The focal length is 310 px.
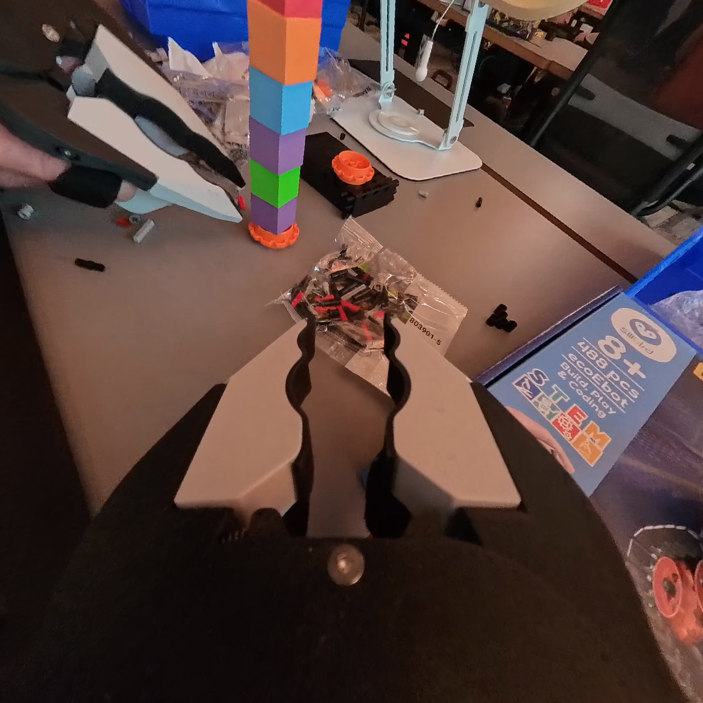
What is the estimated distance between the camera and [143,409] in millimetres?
167

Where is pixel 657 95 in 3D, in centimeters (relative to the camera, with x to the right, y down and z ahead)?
(93.3, -78.3, 94.4)

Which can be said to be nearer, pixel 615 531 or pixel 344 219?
pixel 615 531

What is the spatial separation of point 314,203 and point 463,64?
8.82 inches

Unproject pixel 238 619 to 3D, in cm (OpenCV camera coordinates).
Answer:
(-1.6, 3.7, 4.4)

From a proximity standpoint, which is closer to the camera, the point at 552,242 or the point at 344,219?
the point at 344,219

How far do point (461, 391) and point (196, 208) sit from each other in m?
0.204

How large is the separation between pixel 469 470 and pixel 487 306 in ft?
0.784

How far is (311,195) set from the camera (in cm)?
31.0

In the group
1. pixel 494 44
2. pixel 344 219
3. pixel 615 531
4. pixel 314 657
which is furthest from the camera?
pixel 494 44

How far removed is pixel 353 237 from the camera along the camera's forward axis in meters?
0.263

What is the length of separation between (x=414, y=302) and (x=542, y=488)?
0.642 feet

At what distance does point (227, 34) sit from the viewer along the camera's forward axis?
1.340ft

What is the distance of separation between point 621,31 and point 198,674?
157.1cm

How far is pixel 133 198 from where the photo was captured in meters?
0.198

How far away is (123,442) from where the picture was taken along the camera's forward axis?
0.156 metres

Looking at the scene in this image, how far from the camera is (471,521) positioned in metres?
0.061

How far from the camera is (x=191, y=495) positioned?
0.207 ft

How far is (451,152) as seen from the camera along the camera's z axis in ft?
1.411

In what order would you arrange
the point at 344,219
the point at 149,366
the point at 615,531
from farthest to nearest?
the point at 344,219 > the point at 149,366 > the point at 615,531

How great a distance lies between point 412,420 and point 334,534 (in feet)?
0.357

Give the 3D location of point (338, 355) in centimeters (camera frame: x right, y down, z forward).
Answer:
(-0.8, 0.2, 20.5)

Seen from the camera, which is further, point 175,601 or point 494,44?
point 494,44
